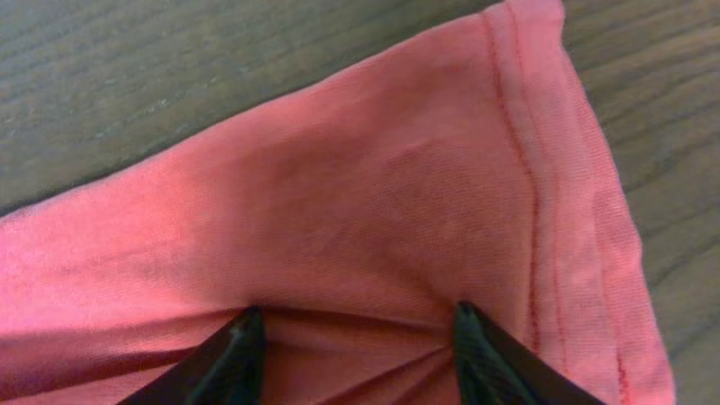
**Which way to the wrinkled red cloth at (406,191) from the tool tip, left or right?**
From what I can see, right.

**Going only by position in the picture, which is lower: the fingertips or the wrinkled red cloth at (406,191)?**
In the picture, the fingertips appear lower than the wrinkled red cloth at (406,191).

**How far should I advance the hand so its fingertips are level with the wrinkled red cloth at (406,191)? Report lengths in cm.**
Something like 2.0cm.

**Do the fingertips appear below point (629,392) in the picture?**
No.

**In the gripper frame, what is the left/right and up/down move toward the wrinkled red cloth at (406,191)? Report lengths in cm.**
Go 1.4cm to the right and 3.2cm up.

